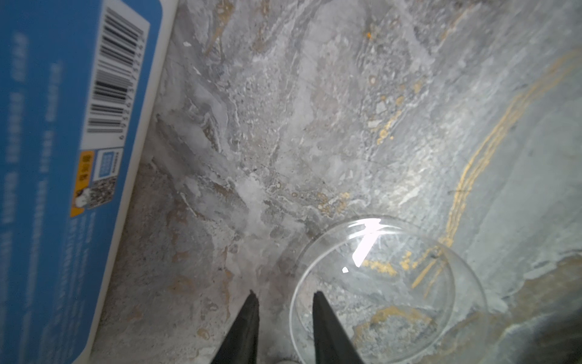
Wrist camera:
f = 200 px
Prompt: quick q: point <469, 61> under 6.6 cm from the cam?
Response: nope

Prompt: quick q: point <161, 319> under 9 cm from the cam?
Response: nope

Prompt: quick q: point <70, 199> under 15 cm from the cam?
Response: yep

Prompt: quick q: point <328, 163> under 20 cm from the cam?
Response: yep

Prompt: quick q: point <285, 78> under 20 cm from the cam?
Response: yep

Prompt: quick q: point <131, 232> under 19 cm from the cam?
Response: yep

